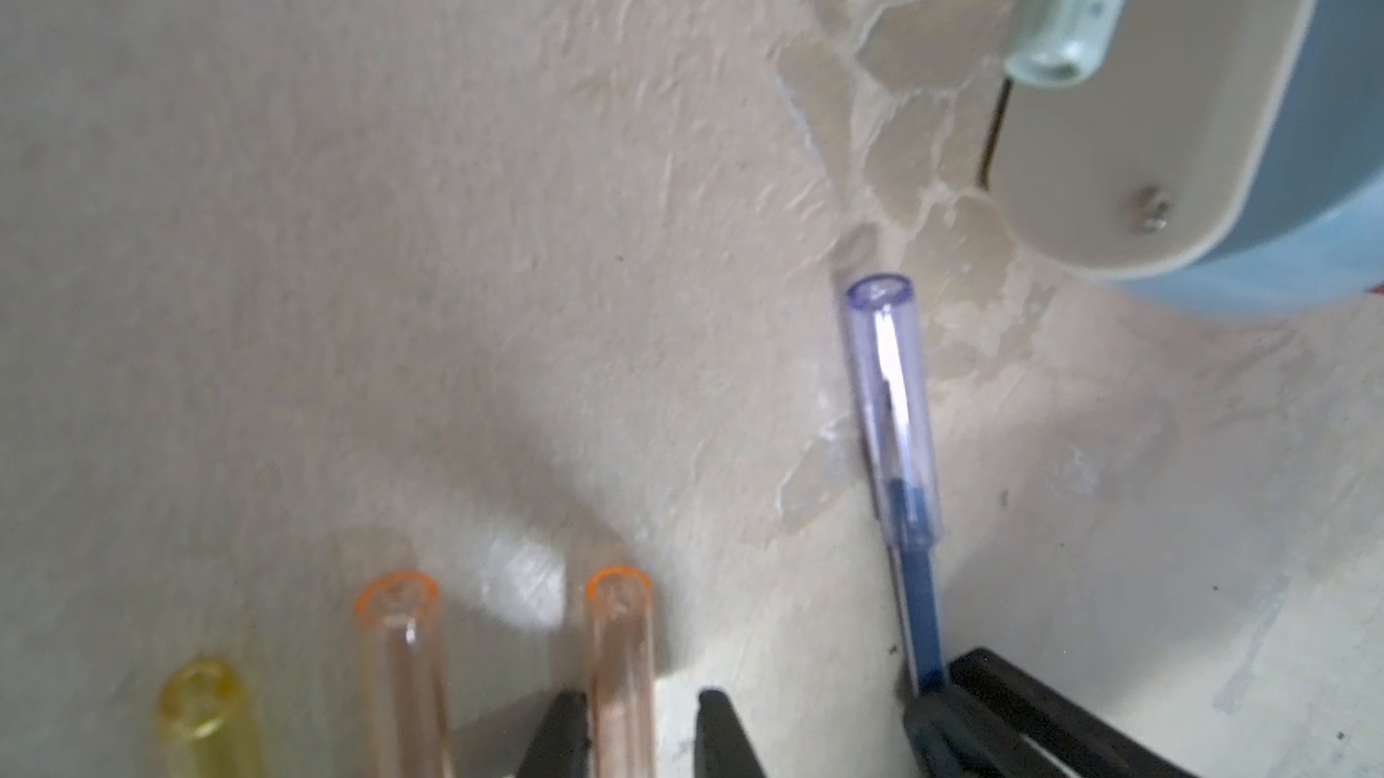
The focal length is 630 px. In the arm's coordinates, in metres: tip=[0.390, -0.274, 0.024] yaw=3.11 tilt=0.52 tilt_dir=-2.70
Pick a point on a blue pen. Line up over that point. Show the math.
Blue pen: pixel (885, 341)
Going straight down, the gripper lands at: (636, 704)
Error right in the picture ≈ 0.043 m
Error up in the picture ≈ 0.050 m
Picture right, in the arm's axes = (cos(yaw), sin(yaw)) = (cos(3.11), sin(3.11)) = (-1.000, 0.032)
Picture up, in the arm's axes = (-sin(yaw), cos(yaw)) = (-0.032, -1.000)
Move = error right × picture right + error up × picture up = 0.043 × (-1.000, 0.032) + 0.050 × (-0.032, -1.000) = (-0.045, -0.049) m
New position = tip + move = (0.390, -0.274) + (-0.045, -0.049) = (0.345, -0.323) m
Distance to move = √((-0.045)² + (-0.049)²) = 0.067 m
Lined up already (within 0.02 m)? 0.067 ≥ 0.02, so no
